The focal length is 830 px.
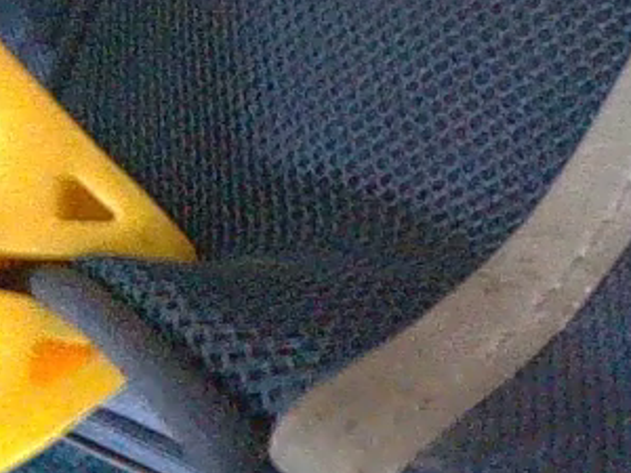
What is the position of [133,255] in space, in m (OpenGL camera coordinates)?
(-0.019, -0.002, -0.092)

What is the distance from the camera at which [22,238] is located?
88mm

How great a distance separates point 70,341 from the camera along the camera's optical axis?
9.1 centimetres

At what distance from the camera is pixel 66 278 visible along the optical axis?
86 millimetres

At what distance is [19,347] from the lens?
8.7cm

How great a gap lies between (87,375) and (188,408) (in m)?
0.027

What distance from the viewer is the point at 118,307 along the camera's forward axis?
8.1 centimetres

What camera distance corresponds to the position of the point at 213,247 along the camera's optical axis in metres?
0.113

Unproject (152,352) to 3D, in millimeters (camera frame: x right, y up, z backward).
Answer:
(-14, -10, -74)

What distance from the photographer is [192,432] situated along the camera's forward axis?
0.067m

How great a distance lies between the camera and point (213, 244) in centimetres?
11.3

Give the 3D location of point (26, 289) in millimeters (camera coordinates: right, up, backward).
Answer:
(-29, -5, -90)

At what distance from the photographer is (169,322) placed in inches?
2.99
